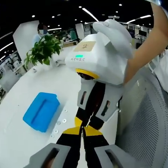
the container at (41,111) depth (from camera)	0.29 m
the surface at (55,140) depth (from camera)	0.18 m
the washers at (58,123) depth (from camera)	0.24 m
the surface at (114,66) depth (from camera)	0.07 m
